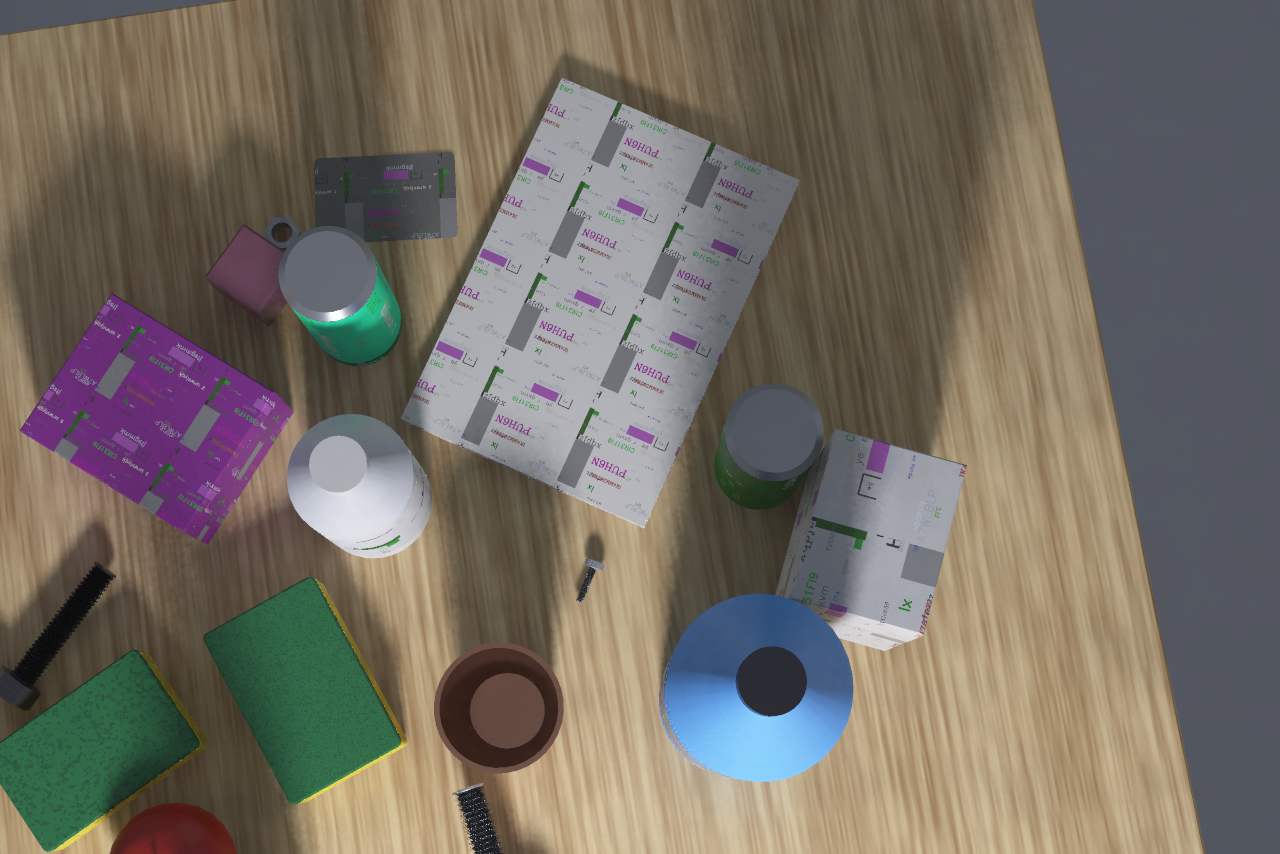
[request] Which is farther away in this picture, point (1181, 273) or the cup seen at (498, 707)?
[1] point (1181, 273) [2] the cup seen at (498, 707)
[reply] 1
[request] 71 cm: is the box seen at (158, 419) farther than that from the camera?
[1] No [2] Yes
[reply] 2
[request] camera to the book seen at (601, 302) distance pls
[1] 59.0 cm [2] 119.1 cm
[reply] 2
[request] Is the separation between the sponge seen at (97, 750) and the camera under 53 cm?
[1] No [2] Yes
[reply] 1
